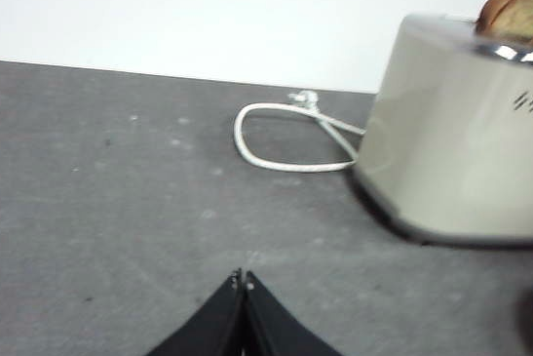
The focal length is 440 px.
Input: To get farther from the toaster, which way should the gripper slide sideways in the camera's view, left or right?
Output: left
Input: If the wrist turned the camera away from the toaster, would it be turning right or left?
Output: left
